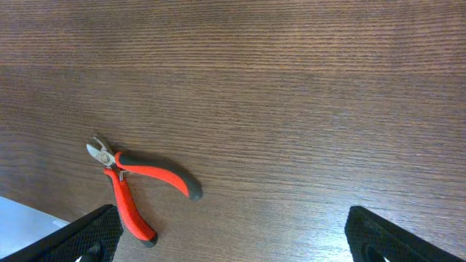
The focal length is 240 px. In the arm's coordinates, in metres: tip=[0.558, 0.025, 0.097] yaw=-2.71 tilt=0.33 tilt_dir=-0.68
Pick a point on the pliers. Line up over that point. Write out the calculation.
Pliers: at (119, 162)
Spot straight below the gripper: (250, 156)
Error right in the picture ~ -0.112 m
Error up in the picture ~ -0.008 m
Picture right, in the arm's axes = (cos(yaw), sin(yaw)) = (cos(-2.71), sin(-2.71)) = (-0.908, -0.418)
Picture up, in the arm's axes = (-sin(yaw), cos(yaw)) = (0.418, -0.908)
Move = error right * picture right + error up * picture up = -0.112 * (-0.908, -0.418) + (-0.008) * (0.418, -0.908) = (0.098, 0.054) m
Goal = tip + move = (0.558, 0.025) + (0.098, 0.054) = (0.656, 0.079) m
Distance to move = sqrt(0.098**2 + 0.054**2) = 0.112 m
Lined up already (within 0.02 m)? 0.112 >= 0.02, so no
